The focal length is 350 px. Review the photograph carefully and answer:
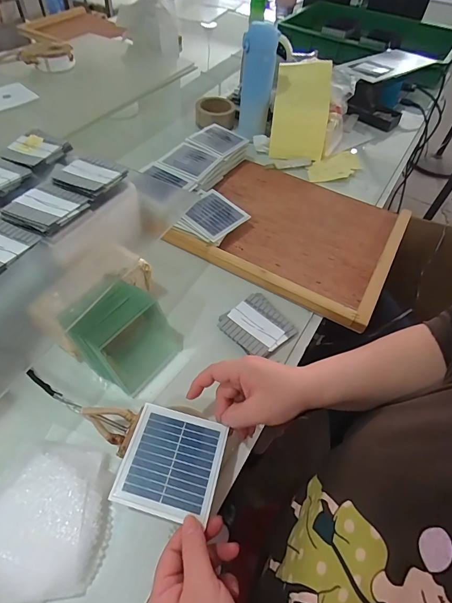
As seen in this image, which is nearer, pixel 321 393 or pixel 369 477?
pixel 369 477

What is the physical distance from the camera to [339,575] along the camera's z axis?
0.843ft

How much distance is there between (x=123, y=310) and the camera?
40.5 centimetres

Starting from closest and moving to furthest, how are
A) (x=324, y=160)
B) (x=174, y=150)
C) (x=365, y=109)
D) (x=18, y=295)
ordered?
(x=18, y=295) < (x=174, y=150) < (x=324, y=160) < (x=365, y=109)

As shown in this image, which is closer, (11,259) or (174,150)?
(11,259)

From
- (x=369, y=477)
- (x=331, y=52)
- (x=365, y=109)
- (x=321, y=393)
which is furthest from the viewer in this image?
(x=331, y=52)

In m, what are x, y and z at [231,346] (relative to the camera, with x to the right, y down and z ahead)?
(0.007, 0.061, 0.475)

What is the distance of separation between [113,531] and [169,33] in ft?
3.894

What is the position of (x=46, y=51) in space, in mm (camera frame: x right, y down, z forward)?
(-426, -592, 786)

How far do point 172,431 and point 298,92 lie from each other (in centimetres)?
76.0

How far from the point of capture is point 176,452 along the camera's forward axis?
0.359 meters

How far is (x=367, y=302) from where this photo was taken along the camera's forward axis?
0.501 meters

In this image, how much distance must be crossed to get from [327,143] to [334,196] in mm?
161

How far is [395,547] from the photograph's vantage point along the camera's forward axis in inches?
9.49

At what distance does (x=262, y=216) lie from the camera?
63.7 cm

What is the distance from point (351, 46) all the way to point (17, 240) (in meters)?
1.363

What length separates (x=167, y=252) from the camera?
584 mm

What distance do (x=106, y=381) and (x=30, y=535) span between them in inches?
6.48

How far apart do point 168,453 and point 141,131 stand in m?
0.794

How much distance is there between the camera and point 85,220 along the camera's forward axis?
0.475 metres

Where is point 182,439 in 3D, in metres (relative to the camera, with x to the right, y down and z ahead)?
(-0.045, 0.143, 0.367)

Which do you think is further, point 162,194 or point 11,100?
point 11,100

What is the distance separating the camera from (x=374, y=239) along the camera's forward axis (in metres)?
0.620
